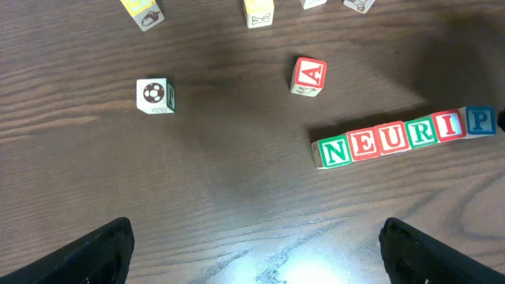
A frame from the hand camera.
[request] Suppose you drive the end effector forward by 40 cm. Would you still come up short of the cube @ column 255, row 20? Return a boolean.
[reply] false
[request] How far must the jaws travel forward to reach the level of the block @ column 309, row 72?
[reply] 7.6 in
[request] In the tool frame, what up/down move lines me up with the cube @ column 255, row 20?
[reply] up by 2.7 in
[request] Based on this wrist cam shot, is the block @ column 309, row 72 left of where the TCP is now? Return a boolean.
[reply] false
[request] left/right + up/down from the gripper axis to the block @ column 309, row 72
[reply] right by 2.2 in, up by 0.9 in
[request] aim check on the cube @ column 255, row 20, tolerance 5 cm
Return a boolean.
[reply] false
